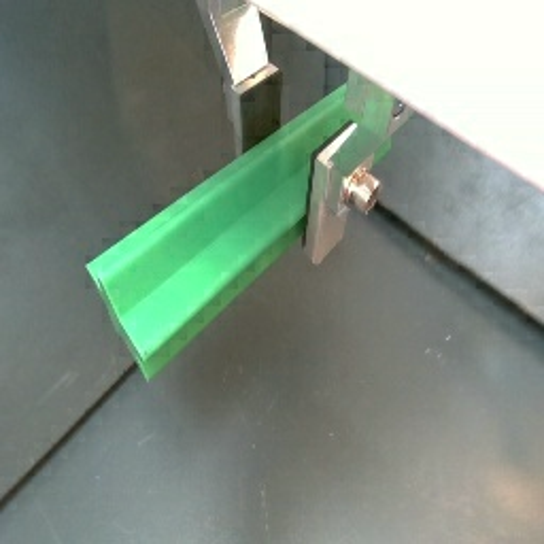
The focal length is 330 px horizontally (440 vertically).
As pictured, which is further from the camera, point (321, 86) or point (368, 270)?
point (321, 86)

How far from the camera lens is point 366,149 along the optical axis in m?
0.119

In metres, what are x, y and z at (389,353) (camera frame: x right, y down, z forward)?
(0.078, 0.037, 0.208)

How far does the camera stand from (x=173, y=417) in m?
0.184

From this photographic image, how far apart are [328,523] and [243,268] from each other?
0.358 feet

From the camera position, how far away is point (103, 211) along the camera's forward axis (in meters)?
0.177

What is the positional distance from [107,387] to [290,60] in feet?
0.682

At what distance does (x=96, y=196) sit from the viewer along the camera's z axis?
0.175 m

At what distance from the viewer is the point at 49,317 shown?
0.164 m

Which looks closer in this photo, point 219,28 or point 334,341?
point 219,28

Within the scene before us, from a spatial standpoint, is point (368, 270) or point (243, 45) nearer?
point (243, 45)

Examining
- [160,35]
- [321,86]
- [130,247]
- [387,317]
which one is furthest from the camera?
[321,86]

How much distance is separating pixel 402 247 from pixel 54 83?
231 millimetres

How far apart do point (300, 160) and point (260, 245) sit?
0.142ft

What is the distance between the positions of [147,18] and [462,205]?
221 millimetres

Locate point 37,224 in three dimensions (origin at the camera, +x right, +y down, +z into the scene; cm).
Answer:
(-11.1, -1.8, 16.0)

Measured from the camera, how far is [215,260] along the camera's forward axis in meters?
0.126

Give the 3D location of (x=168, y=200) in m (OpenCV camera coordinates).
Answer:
(-0.058, -0.033, 0.198)

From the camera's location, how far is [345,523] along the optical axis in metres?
0.164

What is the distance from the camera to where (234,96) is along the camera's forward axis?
0.458 ft

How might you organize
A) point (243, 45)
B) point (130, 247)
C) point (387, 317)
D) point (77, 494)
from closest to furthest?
1. point (130, 247)
2. point (243, 45)
3. point (77, 494)
4. point (387, 317)

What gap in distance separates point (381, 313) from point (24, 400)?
205 millimetres

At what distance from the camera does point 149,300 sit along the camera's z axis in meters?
0.117
